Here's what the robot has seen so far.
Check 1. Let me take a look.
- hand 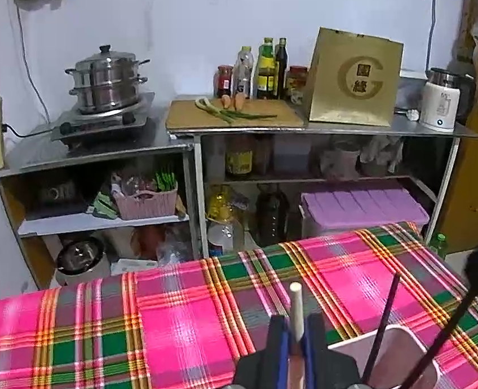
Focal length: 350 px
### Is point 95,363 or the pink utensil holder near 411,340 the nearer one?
In the comparison between point 95,363 and the pink utensil holder near 411,340, the closer to the camera is the pink utensil holder near 411,340.

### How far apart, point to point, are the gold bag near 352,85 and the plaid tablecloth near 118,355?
Straight-line distance, the gold bag near 352,85 to the plaid tablecloth near 118,355: 1012 mm.

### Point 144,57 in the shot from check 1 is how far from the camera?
The depth of point 144,57 in the shot from check 1 is 1342 mm.

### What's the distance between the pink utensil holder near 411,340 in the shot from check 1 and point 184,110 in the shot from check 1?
The pink utensil holder near 411,340 in the shot from check 1 and point 184,110 in the shot from check 1 sit about 1091 mm from each other.

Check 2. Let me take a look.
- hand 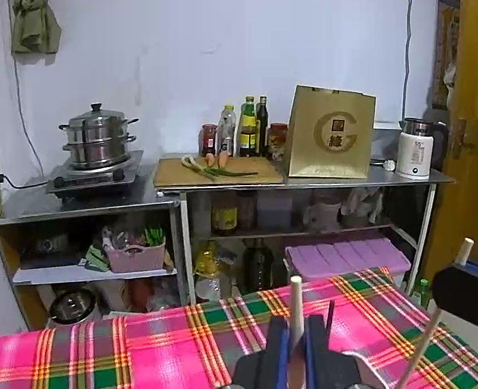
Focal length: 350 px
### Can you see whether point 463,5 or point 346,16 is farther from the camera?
Comparing point 346,16 and point 463,5, the more distant object is point 346,16.

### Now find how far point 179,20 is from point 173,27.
Point 179,20 lies at a distance from point 173,27 of about 39 mm.

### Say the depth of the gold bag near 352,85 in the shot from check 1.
The z-distance from the camera to the gold bag near 352,85 in the shot from check 1 is 1054 mm.

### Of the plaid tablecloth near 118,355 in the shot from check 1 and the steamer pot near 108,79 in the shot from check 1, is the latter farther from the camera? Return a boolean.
True

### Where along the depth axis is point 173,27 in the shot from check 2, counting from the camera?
The camera sees point 173,27 in the shot from check 2 at a depth of 1364 mm.

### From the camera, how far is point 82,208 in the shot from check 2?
The z-distance from the camera to point 82,208 in the shot from check 2 is 1066 mm.

